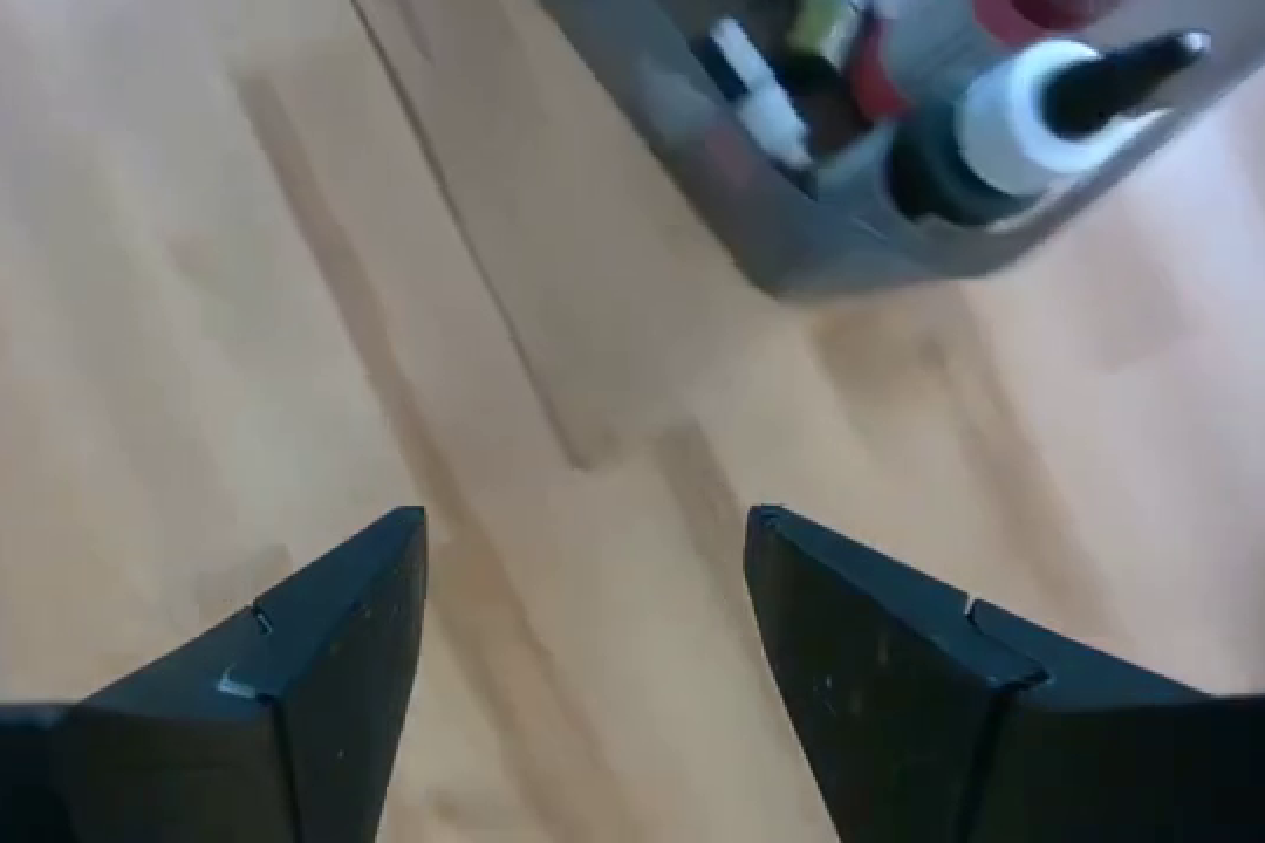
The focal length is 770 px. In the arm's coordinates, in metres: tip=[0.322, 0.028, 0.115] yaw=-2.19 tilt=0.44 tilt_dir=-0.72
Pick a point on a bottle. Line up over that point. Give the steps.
Bottle: at (1038, 125)
Where the gripper would land: (548, 513)
Error right in the picture ≈ 0.092 m
Error up in the picture ≈ 0.081 m
Picture right, in the arm's axes = (cos(yaw), sin(yaw)) = (cos(-2.19), sin(-2.19)) = (-0.580, -0.814)
Picture up, in the arm's axes = (-sin(yaw), cos(yaw)) = (0.814, -0.580)
Move = error right × picture right + error up × picture up = 0.092 × (-0.580, -0.814) + 0.081 × (0.814, -0.580) = (0.013, -0.122) m
New position = tip + move = (0.322, 0.028) + (0.013, -0.122) = (0.335, -0.094) m
Distance to move = √(0.013² + (-0.122)²) = 0.123 m
Lined up before moving (within 0.02 m)? 0.123 ≥ 0.02, so no
